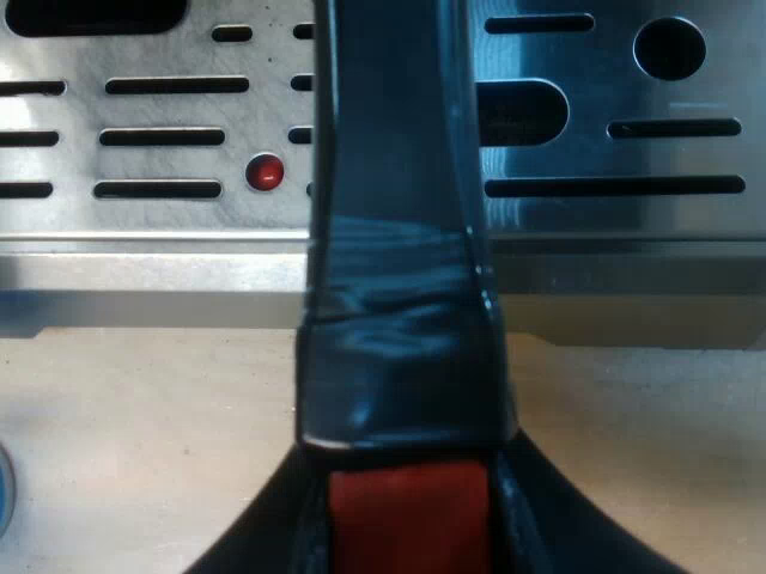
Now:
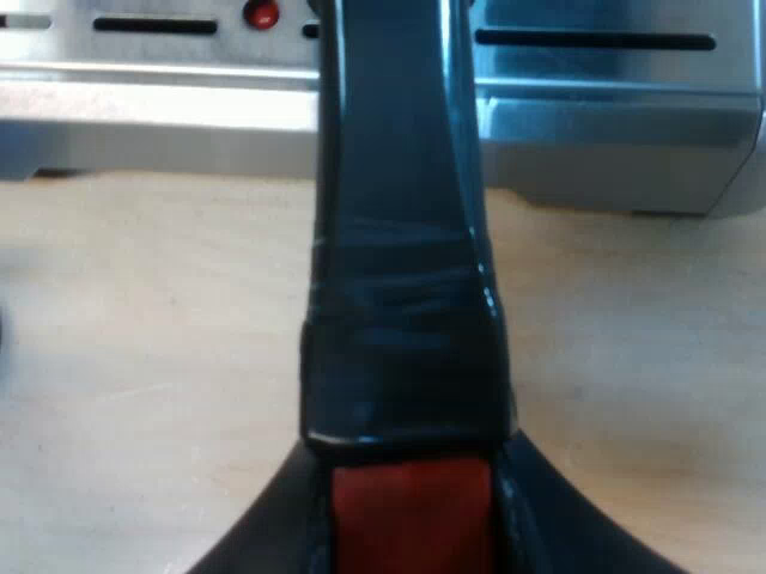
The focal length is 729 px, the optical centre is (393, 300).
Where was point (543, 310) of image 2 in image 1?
[575, 449]
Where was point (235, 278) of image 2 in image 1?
[249, 423]
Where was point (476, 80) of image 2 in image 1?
[488, 234]
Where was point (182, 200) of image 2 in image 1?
[194, 342]
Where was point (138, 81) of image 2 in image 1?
[140, 249]
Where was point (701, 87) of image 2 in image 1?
[731, 234]
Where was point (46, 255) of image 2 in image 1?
[58, 405]
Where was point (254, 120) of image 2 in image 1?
[259, 282]
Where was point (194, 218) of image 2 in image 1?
[207, 361]
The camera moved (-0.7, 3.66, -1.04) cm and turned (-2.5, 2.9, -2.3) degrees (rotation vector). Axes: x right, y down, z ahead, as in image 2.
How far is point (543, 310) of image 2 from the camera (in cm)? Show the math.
Match in image 1: (575, 449)
Lens distortion: small
Without the rotation = (575, 449) rotated by (2.5, -2.9, 2.3) degrees = (530, 421)
Parallax in y = 421 - 310 = 111 px
Pixels from centre = 421 - 300 = 121 px
Depth = (focal length × move down - pixels from centre × move ahead) / parallax = (729 × 3.66 - 121 × (-1.04)) / 111 = (2668.14 - (-125.84)) / 111 = 2793.98 / 111 = 25.2 cm
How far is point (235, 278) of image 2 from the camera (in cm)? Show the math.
Match in image 1: (249, 423)
Lens distortion: small
Without the rotation = (249, 423) rotated by (2.5, -2.9, 2.3) degrees = (207, 385)
Parallax in y = 385 - 278 = 107 px
Pixels from centre = 385 - 300 = 85 px
Depth = (focal length × move down - pixels from centre × move ahead) / parallax = (729 × 3.66 - 85 × (-1.04)) / 107 = (2668.14 - (-88.4)) / 107 = 2756.54 / 107 = 25.8 cm
